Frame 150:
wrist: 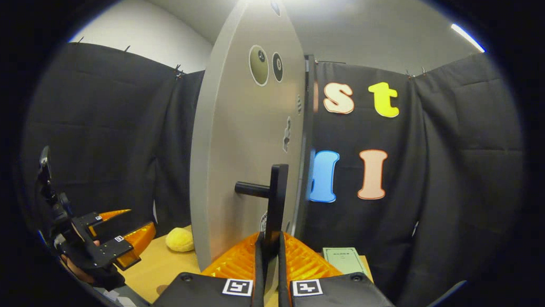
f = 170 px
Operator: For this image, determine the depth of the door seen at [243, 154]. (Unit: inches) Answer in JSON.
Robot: {"answer_in": 4.6}
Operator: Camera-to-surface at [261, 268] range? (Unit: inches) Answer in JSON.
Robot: {"answer_in": 2.9}
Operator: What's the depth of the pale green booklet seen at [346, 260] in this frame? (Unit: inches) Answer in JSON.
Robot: {"answer_in": 20.8}
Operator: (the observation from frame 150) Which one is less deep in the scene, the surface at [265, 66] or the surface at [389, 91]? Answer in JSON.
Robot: {"answer": "surface at [265, 66]"}
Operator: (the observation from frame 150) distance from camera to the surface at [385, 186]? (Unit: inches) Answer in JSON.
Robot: {"answer_in": 28.8}
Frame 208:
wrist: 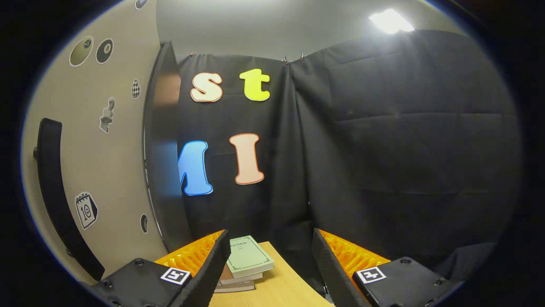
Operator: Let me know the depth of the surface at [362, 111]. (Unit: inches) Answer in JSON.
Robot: {"answer_in": 25.8}
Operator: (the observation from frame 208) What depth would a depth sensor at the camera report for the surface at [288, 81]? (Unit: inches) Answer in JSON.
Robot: {"answer_in": 39.9}
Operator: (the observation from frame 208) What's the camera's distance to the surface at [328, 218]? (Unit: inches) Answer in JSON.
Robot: {"answer_in": 29.8}
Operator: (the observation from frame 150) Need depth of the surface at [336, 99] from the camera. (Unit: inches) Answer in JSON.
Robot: {"answer_in": 33.3}
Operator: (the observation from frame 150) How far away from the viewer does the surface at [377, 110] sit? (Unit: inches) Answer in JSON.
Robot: {"answer_in": 31.0}
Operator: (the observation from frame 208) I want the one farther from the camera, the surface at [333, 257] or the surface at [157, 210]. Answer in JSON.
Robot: {"answer": "surface at [157, 210]"}
